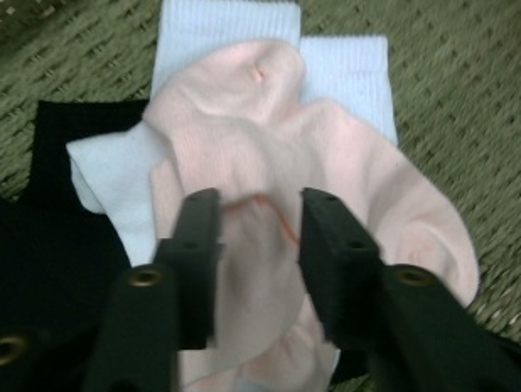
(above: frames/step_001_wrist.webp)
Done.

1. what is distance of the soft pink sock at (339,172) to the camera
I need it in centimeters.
16.4
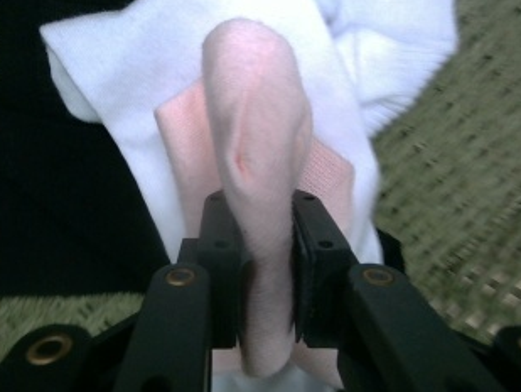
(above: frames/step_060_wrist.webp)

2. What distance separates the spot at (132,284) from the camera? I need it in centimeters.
14.2
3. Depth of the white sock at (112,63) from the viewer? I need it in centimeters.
11.3
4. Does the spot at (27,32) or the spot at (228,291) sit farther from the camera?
spot at (27,32)
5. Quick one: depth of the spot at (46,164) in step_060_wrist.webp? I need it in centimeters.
11.8
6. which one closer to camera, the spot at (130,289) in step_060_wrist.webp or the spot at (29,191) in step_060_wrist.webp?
spot at (29,191) in step_060_wrist.webp
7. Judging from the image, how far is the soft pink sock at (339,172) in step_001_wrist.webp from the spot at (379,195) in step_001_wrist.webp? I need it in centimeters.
2.7
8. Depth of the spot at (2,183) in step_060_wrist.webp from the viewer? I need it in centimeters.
11.7
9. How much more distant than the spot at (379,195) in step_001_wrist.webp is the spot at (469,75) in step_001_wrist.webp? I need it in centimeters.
3.7
